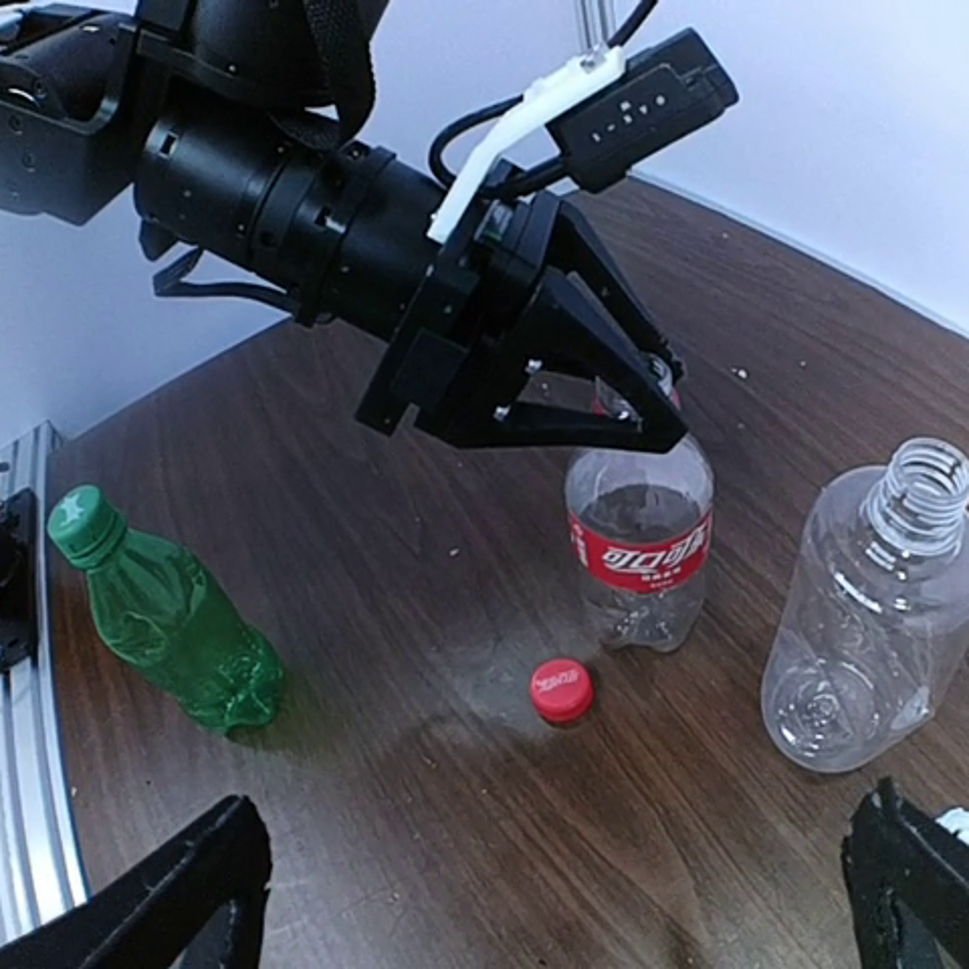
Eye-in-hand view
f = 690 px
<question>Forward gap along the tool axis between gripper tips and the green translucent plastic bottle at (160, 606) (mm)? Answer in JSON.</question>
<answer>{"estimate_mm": 154}</answer>
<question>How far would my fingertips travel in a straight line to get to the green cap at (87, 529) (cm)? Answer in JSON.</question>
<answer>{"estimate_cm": 23.2}</answer>
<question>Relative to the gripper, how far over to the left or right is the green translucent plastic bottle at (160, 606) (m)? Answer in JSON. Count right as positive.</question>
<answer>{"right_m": -0.170}</answer>
